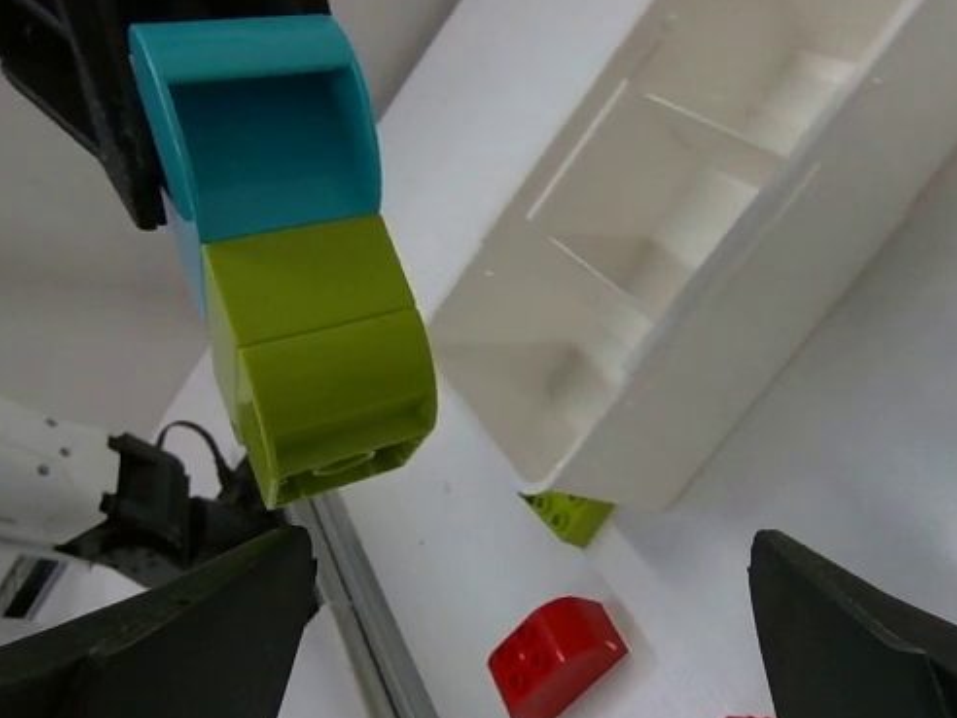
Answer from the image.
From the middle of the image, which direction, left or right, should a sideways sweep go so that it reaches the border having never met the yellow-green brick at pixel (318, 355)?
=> Right
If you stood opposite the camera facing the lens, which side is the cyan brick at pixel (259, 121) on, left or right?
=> Right
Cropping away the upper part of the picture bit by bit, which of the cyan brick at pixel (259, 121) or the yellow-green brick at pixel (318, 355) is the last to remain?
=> The yellow-green brick
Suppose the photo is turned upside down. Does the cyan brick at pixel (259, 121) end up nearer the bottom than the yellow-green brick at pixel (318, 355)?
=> Yes
